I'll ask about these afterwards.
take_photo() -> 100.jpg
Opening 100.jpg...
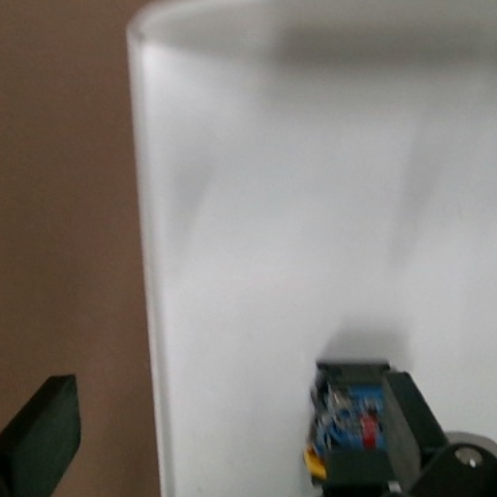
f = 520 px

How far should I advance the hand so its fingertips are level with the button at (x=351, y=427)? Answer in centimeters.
4.8 centimetres

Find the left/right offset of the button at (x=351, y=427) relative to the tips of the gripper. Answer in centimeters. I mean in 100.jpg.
right by 4.8 centimetres

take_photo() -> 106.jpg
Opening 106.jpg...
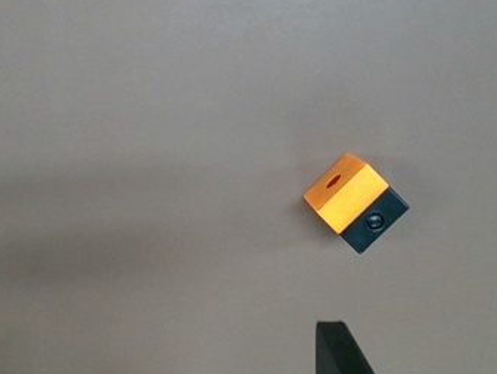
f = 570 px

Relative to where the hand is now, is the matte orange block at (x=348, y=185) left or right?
right

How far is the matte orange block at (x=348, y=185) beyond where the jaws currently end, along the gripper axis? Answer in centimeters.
40.7 centimetres

